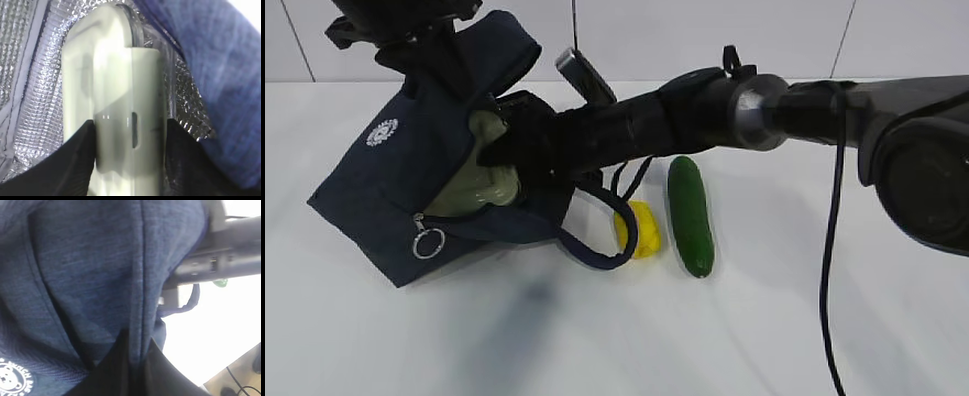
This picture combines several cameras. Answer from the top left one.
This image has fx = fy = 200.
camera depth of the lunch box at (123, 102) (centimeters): 9.9
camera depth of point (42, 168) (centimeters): 7.2
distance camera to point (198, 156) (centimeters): 7.9
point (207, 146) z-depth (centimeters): 8.5
